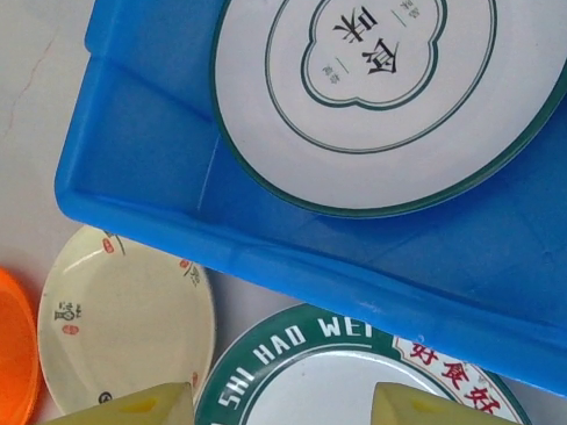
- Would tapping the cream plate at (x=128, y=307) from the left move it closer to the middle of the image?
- yes
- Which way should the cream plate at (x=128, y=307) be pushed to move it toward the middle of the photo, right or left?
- right
